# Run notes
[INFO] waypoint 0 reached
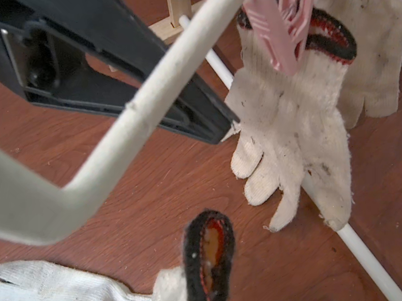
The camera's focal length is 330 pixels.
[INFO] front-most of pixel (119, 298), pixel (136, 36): pixel (136, 36)
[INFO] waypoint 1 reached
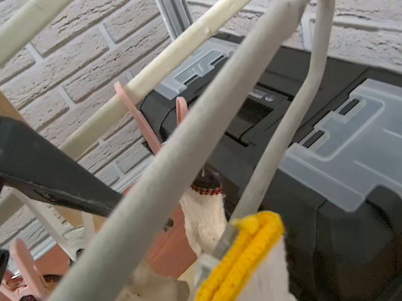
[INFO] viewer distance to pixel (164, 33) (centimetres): 66
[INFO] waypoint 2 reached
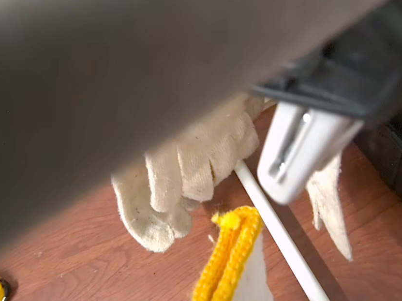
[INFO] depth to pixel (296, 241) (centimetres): 30
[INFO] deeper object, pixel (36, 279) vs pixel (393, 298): pixel (36, 279)
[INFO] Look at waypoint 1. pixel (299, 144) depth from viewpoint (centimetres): 29
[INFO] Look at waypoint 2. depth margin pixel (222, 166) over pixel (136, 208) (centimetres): 7
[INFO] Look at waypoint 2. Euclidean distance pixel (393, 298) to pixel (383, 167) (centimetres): 10
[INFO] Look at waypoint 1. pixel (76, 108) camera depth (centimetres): 62
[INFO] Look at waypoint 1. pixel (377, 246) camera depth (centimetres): 22
